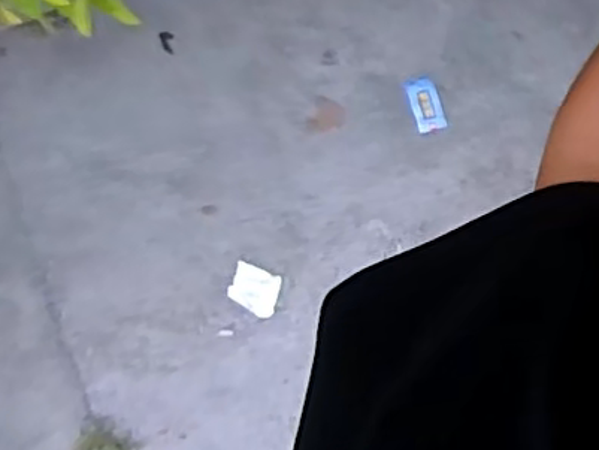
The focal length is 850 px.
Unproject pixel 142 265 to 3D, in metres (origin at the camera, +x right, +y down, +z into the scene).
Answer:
(-0.317, 0.082, 2.089)

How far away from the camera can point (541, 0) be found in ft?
4.796

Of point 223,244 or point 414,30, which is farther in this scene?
point 223,244

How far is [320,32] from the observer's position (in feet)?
5.309

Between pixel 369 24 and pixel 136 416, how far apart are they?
100.0 centimetres

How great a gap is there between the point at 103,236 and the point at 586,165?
1770 mm

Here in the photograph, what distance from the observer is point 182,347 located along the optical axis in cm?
202.4

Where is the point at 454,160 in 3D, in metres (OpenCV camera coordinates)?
(0.293, -0.122, 1.596)

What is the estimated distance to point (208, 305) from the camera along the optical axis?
6.088 feet

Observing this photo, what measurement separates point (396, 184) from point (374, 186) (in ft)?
0.143

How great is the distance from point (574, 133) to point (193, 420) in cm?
176.3

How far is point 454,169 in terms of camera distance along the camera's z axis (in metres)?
1.606

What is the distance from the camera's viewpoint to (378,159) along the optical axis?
1.669 m

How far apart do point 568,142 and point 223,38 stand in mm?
1354

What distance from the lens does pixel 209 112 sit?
1.789 m

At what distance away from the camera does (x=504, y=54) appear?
1.516 m

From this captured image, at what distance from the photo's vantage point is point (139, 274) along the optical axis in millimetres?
2091

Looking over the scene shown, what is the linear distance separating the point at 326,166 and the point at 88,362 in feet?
2.386

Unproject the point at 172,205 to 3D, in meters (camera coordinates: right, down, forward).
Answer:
(-0.226, -0.044, 1.826)

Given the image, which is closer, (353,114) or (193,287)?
(353,114)
